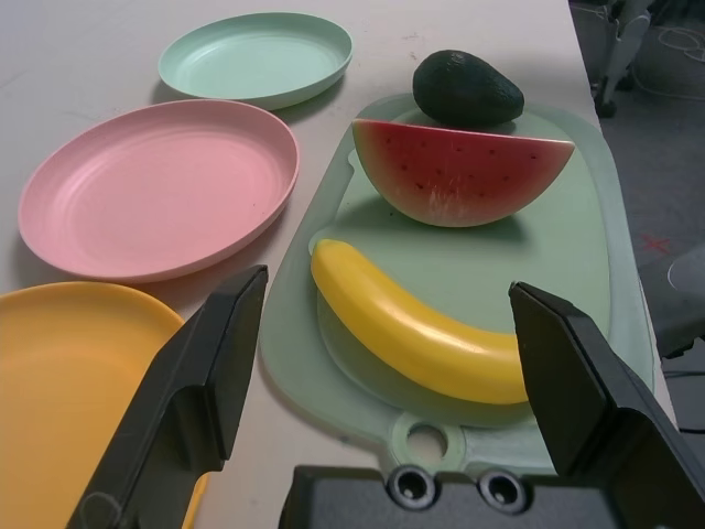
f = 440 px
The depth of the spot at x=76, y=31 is 56.5 centimetres.
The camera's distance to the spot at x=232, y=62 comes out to 47.4 centimetres.
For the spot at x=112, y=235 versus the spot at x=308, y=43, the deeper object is the spot at x=308, y=43.
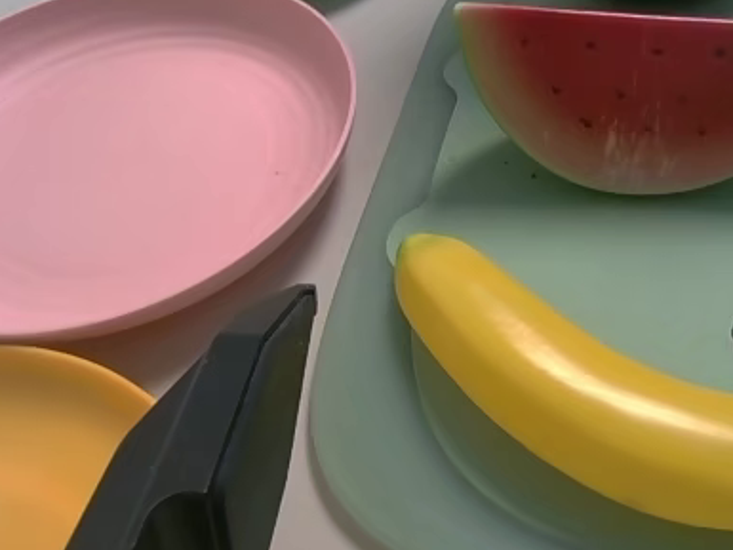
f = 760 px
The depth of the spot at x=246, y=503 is 9.2 centimetres.
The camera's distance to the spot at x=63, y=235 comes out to 30.2 centimetres.
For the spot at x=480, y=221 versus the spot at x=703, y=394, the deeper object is the spot at x=480, y=221.
